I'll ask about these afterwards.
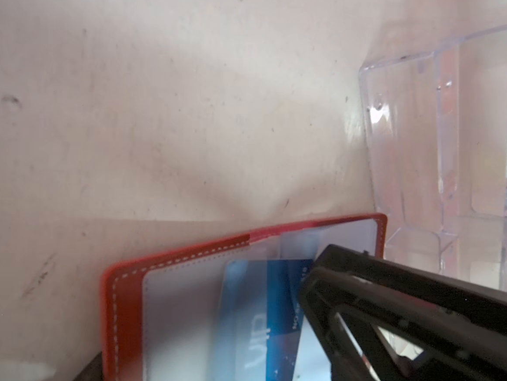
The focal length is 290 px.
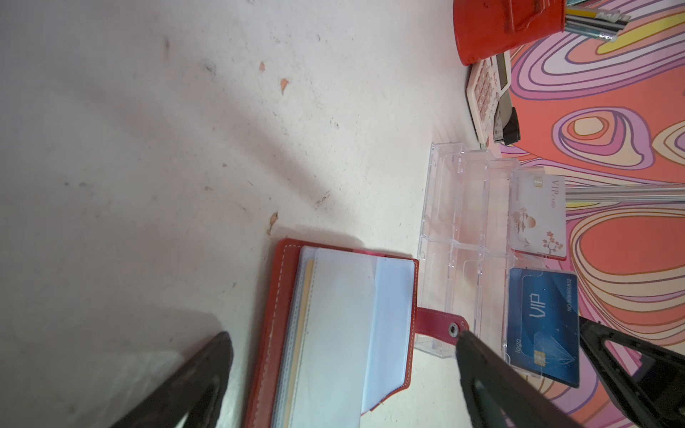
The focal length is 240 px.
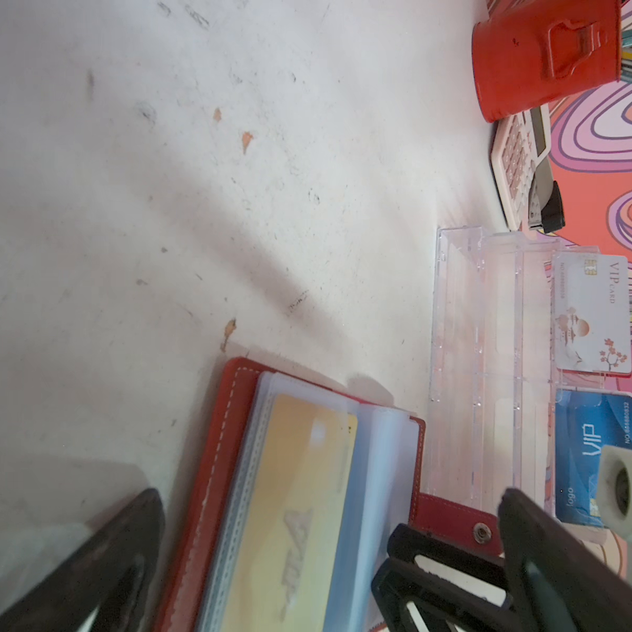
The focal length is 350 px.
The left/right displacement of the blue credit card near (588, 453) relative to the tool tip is 191 mm to the right.
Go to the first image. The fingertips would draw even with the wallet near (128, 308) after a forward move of 6 mm.
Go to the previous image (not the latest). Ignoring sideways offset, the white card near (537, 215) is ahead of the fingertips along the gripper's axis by 176 mm.
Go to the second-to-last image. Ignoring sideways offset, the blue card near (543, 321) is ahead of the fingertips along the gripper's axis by 108 mm.
